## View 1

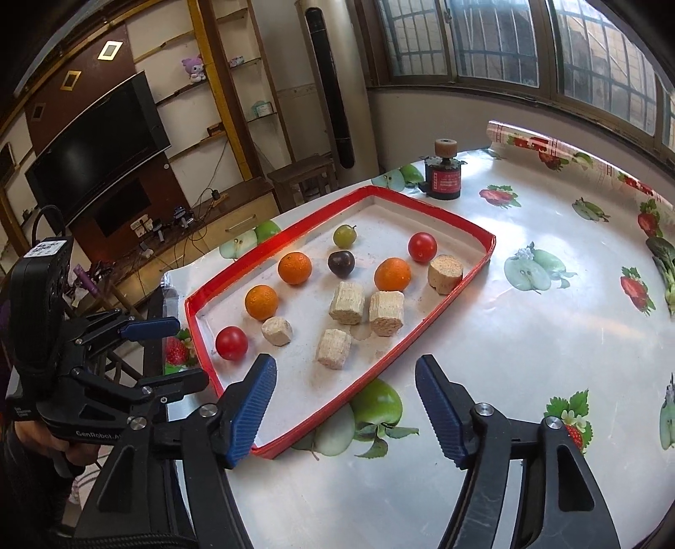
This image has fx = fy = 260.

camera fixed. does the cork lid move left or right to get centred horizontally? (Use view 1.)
left
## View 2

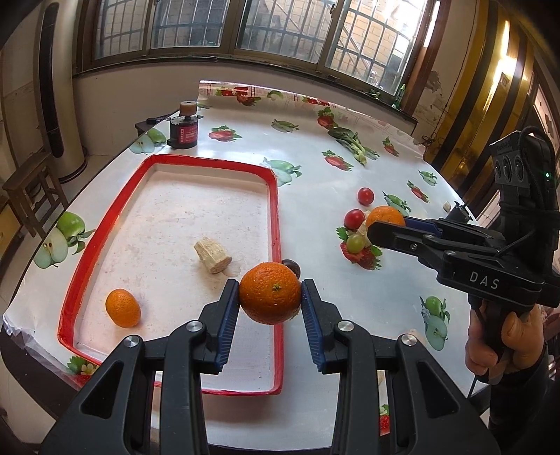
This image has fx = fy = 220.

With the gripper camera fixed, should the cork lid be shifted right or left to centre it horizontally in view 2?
right
